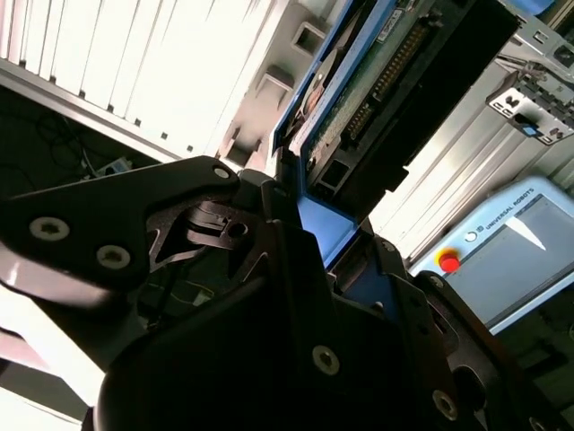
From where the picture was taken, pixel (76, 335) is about 2.5 in away.
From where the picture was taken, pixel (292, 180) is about 5.6 in away.
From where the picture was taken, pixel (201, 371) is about 2.4 in away.
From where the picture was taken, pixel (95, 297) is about 2.6 in away.
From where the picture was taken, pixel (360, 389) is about 2.7 in away.
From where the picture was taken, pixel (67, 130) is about 53.1 in away.
